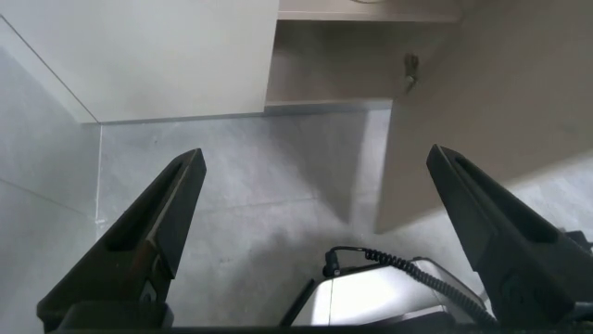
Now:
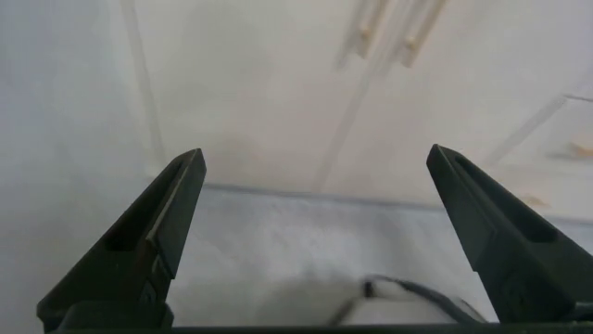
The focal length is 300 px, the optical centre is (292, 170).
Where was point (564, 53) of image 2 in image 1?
out of view
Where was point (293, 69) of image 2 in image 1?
out of view
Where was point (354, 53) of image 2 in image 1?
out of view
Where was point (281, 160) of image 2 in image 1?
[210, 86]
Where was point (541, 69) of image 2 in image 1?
out of view
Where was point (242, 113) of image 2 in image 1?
[140, 42]
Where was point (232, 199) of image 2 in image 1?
[178, 130]
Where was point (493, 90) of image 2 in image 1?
out of view
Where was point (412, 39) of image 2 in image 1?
out of view
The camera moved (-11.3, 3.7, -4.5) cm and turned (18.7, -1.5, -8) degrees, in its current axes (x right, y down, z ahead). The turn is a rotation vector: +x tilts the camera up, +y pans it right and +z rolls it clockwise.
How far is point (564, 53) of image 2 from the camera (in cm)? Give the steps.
Same point in image 1: out of view, so can't triangulate
Estimated depth: about 49.0 cm
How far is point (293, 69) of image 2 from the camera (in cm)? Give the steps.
Same point in image 1: out of view, so can't triangulate
Estimated depth: about 49.8 cm
